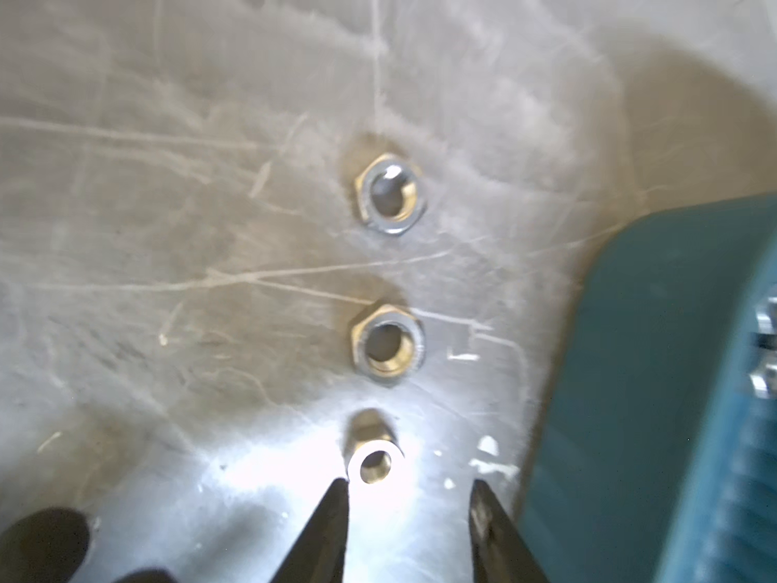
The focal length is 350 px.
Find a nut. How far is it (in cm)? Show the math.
Location: (389, 187)
Edges: (364, 222), (417, 169)
Size in pixels = √((417 - 364)² + (222 - 169)²) = 75 px
Physical size ≈ 2.4 cm
Depth = focal length · physical size / size in pixels = 350 · 2.4 / 75 = 11.2 cm
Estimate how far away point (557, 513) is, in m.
0.12
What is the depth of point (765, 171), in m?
0.17
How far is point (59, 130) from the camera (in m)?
0.09
